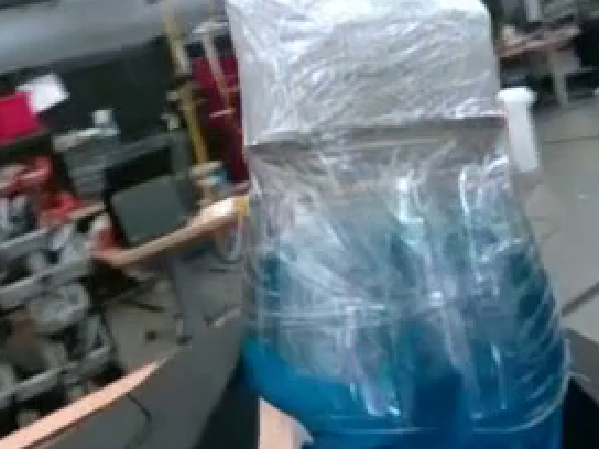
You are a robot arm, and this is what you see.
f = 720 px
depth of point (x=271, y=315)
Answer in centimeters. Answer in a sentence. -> The z-distance from the camera to point (x=271, y=315) is 8.1 cm.
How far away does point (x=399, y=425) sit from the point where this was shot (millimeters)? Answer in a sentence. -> The z-distance from the camera to point (x=399, y=425) is 74 mm.
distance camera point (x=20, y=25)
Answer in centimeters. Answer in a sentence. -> The estimated depth of point (x=20, y=25) from the camera is 462.9 cm.
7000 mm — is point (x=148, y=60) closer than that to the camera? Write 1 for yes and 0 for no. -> 1
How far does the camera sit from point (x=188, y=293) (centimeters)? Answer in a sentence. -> The distance from the camera to point (x=188, y=293) is 280.9 cm.
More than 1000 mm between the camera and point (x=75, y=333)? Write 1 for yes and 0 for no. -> 1
